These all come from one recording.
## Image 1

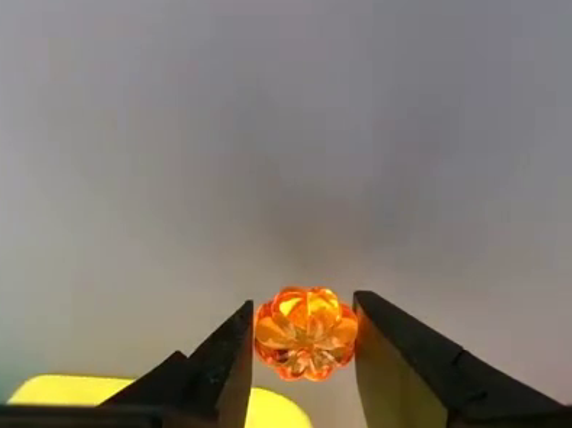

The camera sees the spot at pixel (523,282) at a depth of 112 mm.
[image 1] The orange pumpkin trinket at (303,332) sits 97 mm from the camera.
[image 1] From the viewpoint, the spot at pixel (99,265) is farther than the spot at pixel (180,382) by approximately 70 mm.
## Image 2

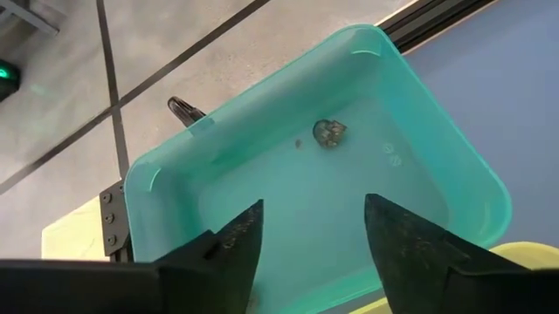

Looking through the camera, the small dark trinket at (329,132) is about 200 mm away.
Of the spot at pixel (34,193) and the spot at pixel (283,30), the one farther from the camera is the spot at pixel (34,193).
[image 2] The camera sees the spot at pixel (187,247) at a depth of 64 mm.
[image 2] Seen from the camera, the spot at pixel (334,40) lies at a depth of 147 mm.
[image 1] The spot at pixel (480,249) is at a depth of 109 mm.
